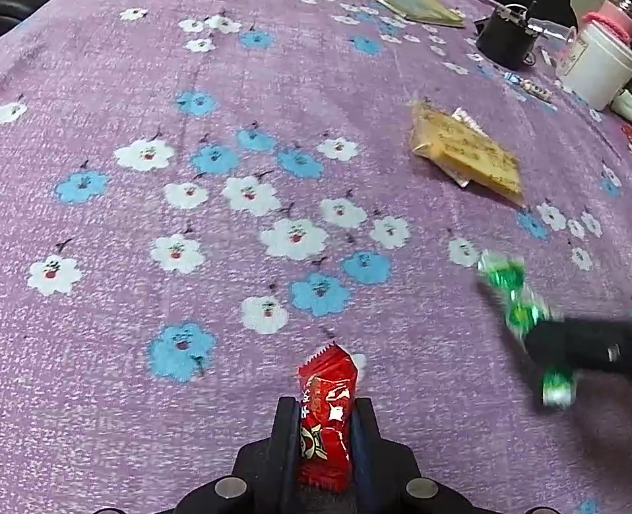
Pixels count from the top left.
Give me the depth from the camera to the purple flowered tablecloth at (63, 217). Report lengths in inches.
Roughly 5.6 inches.
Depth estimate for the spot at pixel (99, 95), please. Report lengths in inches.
Depth: 7.5 inches.
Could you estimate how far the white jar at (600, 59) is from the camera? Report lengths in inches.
That's 14.9 inches.
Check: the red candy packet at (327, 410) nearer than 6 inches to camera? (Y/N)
Y
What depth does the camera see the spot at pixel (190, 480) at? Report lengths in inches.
It's about 4.1 inches away.
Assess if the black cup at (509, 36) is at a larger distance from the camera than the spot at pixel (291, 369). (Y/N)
Y
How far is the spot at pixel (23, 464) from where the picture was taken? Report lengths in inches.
Roughly 3.5 inches from the viewpoint.
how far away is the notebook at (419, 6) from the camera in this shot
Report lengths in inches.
The depth is 16.2 inches.
